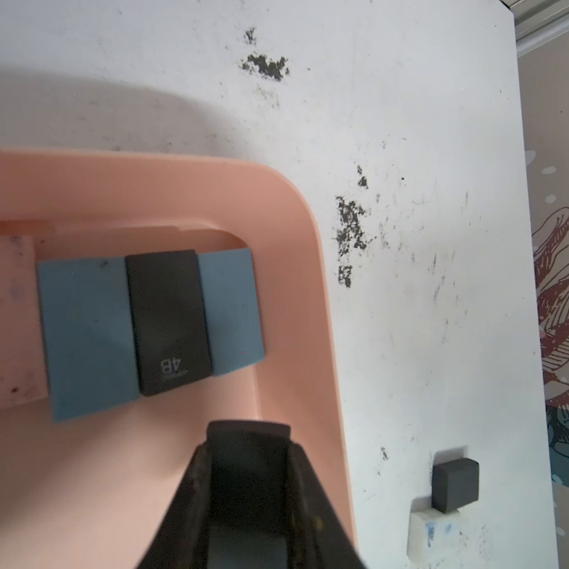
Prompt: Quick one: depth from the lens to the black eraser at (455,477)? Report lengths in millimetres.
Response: 213 mm.

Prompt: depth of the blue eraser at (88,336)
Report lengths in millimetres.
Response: 98 mm, roughly.

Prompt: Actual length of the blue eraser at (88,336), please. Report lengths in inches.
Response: Somewhere around 1.7 in.

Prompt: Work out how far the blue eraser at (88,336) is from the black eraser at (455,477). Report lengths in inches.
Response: They're about 9.6 in apart.

